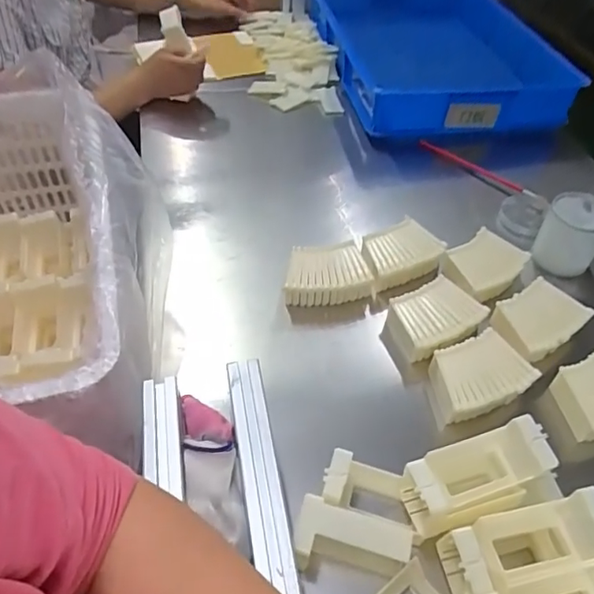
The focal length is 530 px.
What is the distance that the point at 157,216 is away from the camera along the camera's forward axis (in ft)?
2.087

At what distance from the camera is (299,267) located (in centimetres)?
70.3

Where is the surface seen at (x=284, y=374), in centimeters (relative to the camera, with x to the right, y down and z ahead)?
(-1.8, 11.1, 76.2)

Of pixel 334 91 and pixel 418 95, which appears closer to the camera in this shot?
pixel 418 95

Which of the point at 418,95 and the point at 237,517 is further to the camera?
the point at 418,95

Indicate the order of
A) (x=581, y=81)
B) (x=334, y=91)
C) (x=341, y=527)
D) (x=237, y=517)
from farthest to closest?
(x=334, y=91) > (x=581, y=81) > (x=341, y=527) > (x=237, y=517)

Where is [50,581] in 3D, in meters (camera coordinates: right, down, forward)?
(-0.121, 0.139, 0.263)

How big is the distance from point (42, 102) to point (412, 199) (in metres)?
0.659

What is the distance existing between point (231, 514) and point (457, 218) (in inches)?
30.07

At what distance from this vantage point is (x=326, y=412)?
30.85 inches

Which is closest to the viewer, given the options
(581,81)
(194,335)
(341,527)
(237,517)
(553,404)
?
(237,517)

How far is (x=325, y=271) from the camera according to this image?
0.705 m

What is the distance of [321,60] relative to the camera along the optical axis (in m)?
1.145

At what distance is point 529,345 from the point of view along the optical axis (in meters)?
0.630

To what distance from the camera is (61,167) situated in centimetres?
87.5

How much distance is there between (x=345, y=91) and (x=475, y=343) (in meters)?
0.718

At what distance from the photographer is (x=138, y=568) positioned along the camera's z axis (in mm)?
298

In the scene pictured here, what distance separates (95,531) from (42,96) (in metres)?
0.691

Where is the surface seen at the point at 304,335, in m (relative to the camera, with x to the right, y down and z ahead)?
(0.010, 0.052, 0.722)

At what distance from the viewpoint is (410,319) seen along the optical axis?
660 mm

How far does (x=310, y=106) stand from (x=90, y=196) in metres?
0.630

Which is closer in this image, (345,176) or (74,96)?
(74,96)
